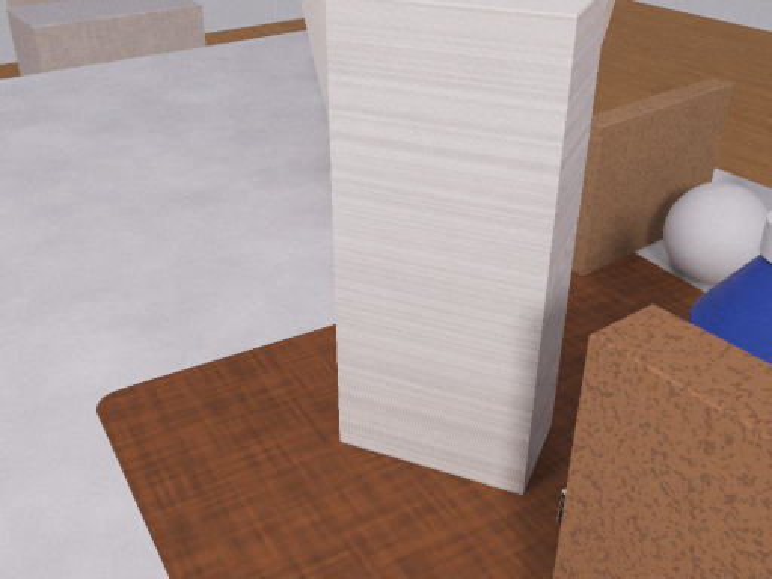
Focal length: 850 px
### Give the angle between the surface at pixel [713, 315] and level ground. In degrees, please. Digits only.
55

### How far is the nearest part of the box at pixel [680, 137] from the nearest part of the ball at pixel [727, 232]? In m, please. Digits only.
0.019

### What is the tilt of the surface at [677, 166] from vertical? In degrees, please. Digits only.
0

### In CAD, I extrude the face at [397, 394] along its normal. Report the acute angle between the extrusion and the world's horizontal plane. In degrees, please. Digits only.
0

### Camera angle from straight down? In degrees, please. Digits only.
59

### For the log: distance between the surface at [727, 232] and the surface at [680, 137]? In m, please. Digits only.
0.089

